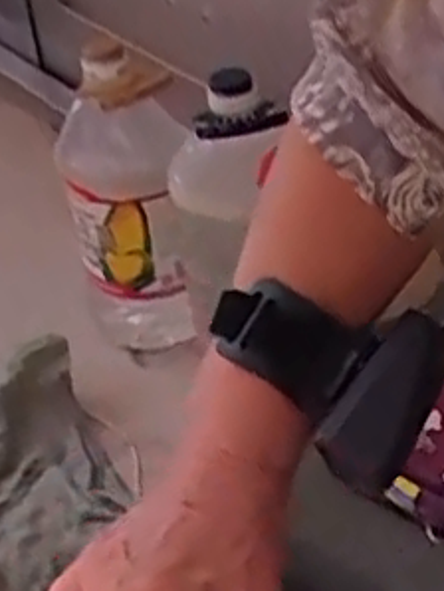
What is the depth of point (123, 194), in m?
1.208
